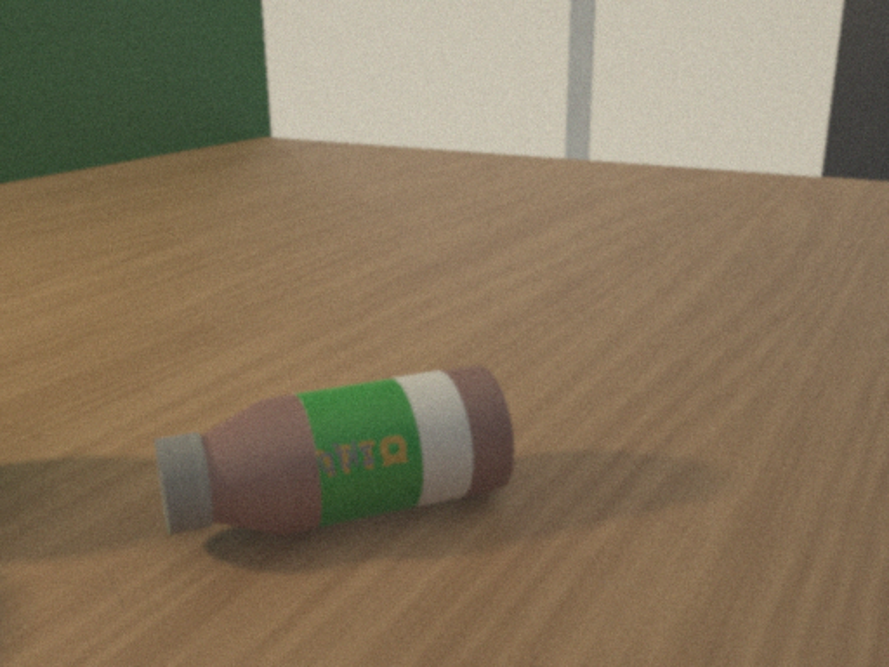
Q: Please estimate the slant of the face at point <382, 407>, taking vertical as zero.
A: 61°
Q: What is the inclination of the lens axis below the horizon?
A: 19°
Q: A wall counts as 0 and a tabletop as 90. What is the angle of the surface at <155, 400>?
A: 90°
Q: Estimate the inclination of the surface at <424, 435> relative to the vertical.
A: 30°
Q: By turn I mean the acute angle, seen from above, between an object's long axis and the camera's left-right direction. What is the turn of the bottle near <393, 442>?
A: 22°
